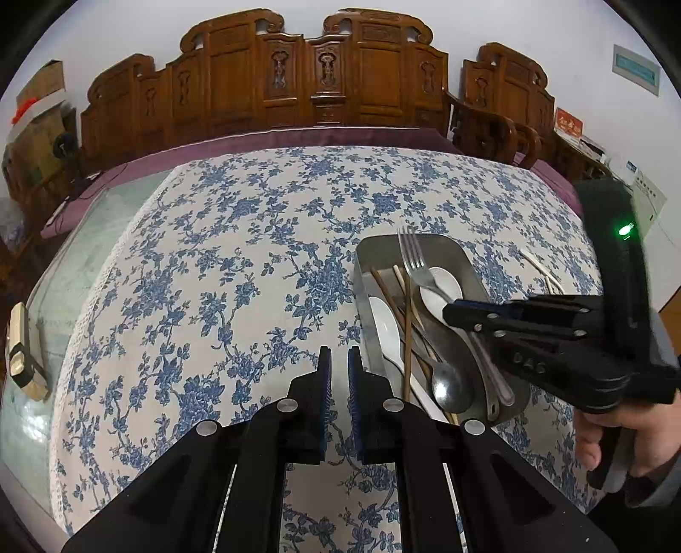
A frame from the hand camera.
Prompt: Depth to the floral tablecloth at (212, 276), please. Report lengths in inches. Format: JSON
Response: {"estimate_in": 12.0}

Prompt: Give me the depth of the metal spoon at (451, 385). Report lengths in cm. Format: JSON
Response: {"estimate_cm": 22.0}

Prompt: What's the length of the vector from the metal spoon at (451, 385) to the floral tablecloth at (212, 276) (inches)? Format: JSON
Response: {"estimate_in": 11.8}

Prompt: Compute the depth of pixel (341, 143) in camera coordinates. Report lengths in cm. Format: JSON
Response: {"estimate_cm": 89.6}

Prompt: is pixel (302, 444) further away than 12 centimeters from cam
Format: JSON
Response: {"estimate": false}

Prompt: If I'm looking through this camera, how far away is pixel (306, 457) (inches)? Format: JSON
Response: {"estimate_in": 2.6}

